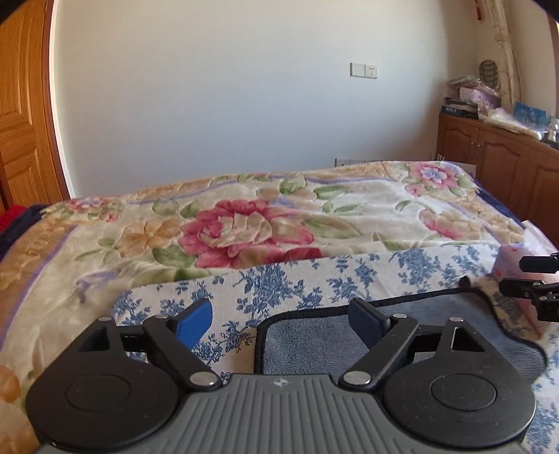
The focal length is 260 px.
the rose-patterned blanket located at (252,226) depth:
517 mm.
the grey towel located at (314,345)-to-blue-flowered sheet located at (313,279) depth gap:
102 mm.
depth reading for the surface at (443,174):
719 mm.
